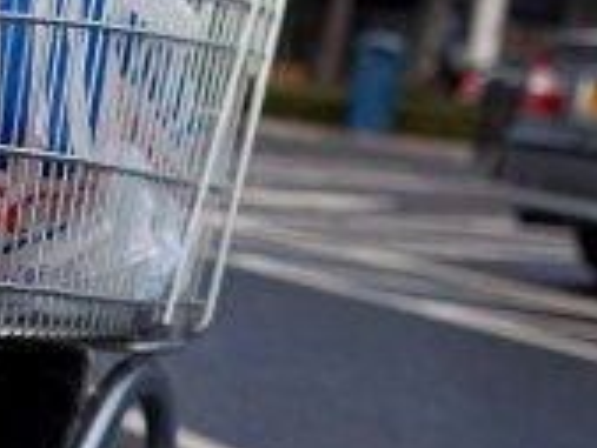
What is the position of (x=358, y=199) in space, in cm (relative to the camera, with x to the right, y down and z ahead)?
(42, -18, 1199)

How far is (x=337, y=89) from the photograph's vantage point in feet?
91.3

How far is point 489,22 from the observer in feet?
126

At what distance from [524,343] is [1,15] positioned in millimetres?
5084

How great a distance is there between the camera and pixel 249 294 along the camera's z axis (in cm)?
662

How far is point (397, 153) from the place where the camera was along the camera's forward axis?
20146 mm

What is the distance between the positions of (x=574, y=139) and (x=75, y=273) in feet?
19.3

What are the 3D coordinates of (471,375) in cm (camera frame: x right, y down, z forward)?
(56, 50, 544)

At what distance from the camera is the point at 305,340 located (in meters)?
5.75

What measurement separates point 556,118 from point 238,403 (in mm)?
3125

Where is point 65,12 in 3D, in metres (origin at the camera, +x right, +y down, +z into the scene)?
(-0.19, -0.18, 1.35)

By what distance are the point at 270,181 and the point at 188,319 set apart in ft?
35.3

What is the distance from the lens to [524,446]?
453 cm

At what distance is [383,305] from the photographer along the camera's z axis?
6.77 metres

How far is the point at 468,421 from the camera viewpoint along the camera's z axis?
15.6 ft

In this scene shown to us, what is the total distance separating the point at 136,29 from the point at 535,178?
19.9 feet

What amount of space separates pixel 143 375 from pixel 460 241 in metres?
8.18

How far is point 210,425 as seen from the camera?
434cm
